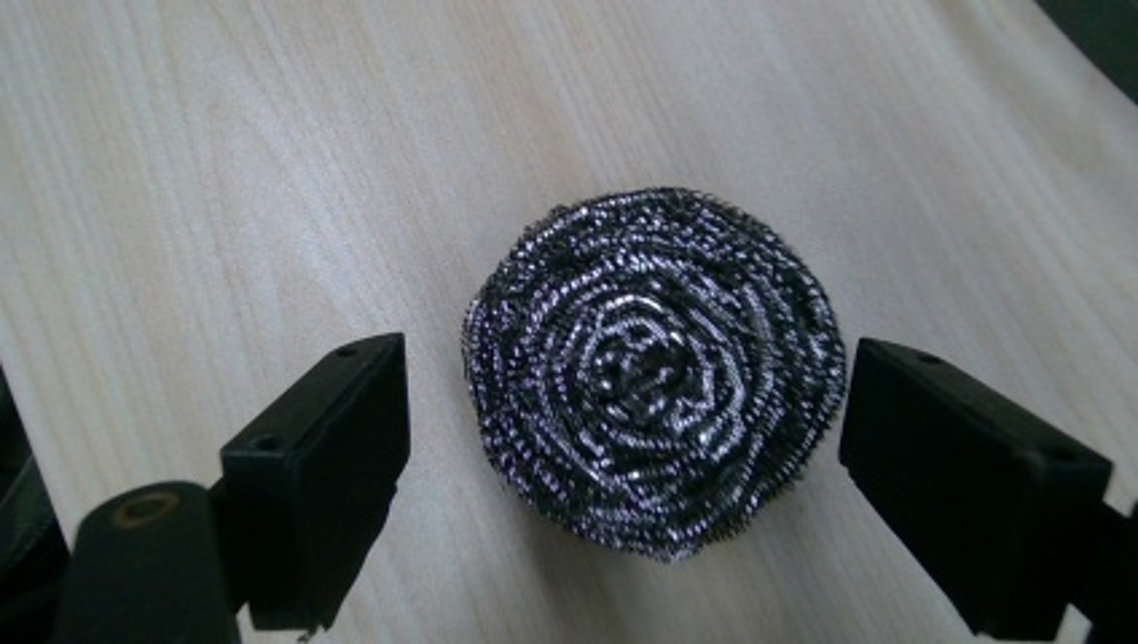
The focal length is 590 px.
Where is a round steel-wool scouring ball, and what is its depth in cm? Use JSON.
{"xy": [653, 352], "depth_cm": 8.6}
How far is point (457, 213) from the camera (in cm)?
12.7
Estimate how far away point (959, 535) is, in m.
0.07
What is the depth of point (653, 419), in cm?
8.6
